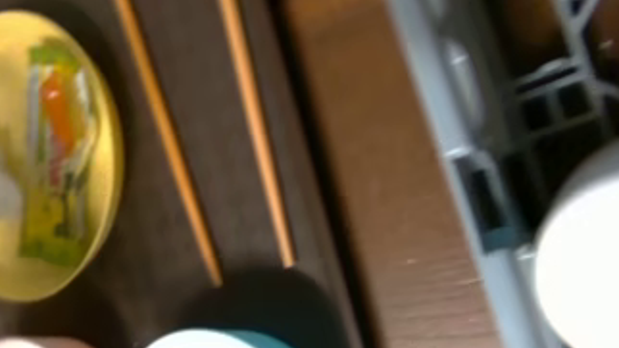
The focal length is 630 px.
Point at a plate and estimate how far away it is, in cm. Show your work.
Pixel: (20, 254)
Opposite edges: (22, 12), (22, 300)
Apparent size = 300 - 12 = 288 px
True size ≈ 18.4 cm
Depth = focal length × true size / apparent size = 630 × 18.4 / 288 = 40.2 cm
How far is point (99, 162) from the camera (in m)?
0.378
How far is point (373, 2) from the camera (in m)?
0.286
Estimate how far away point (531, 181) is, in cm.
24.2
